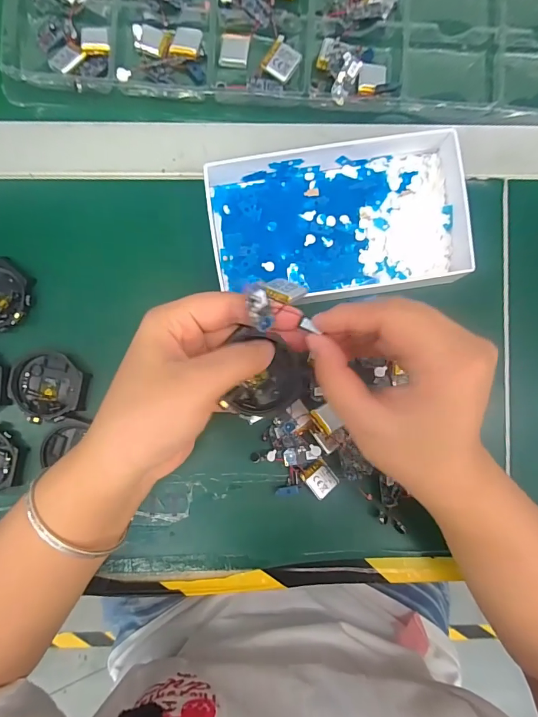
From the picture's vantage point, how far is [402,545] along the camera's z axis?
11.04 inches

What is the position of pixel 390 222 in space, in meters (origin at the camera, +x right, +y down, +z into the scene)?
(0.085, -0.094, 0.307)

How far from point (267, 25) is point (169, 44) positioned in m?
0.074

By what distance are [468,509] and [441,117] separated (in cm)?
28.5

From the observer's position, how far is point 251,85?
0.320 m

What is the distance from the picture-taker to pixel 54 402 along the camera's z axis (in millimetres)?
271

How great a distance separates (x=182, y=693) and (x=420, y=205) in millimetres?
371

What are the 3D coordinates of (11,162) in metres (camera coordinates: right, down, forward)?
(-0.193, -0.142, 0.296)

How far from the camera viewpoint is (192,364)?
0.629 ft

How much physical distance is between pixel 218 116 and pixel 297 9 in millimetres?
95

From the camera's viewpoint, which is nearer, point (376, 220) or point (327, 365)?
point (327, 365)

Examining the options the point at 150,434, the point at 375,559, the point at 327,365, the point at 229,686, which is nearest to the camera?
the point at 150,434

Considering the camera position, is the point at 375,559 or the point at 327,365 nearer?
the point at 327,365

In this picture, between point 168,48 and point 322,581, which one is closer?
point 322,581

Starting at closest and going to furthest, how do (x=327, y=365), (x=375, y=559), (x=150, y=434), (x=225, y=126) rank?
(x=150, y=434)
(x=327, y=365)
(x=375, y=559)
(x=225, y=126)

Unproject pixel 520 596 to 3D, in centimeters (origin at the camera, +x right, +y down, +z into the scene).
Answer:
(15.2, 14.7, 23.5)

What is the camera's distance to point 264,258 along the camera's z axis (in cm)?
29.9

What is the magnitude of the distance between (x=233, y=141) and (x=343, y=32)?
0.115 m

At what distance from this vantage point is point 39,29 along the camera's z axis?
306 millimetres

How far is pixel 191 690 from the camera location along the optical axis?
0.225 m

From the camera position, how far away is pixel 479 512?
0.749ft

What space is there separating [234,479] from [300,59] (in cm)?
30.8

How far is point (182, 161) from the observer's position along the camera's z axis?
305mm
